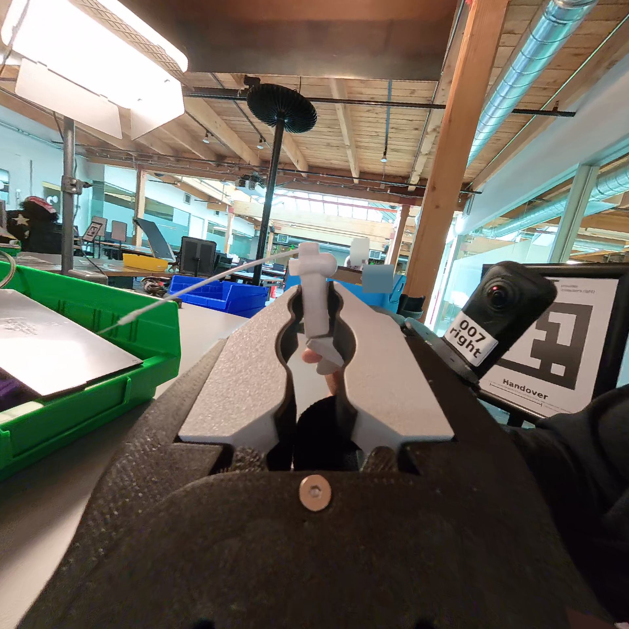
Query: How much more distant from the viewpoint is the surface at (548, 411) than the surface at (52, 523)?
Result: 35.4 cm
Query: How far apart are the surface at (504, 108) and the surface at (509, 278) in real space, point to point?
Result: 293.2 cm
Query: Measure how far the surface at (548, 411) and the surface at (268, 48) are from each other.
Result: 274.4 cm
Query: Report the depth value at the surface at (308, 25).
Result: 189.5 cm
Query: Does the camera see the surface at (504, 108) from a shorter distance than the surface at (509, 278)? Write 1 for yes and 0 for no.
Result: 0
